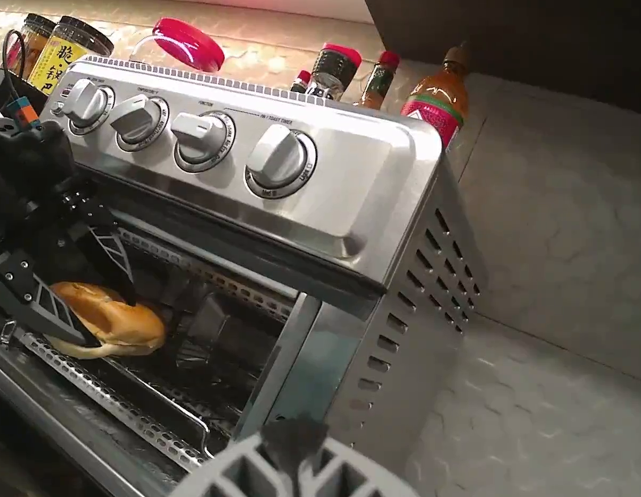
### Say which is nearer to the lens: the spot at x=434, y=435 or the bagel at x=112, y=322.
the bagel at x=112, y=322

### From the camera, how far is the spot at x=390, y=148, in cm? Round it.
31 cm

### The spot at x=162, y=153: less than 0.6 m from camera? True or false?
true

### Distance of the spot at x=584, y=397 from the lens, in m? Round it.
0.57 m

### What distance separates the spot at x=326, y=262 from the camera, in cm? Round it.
31 cm

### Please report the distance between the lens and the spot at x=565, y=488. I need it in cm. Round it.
55 cm

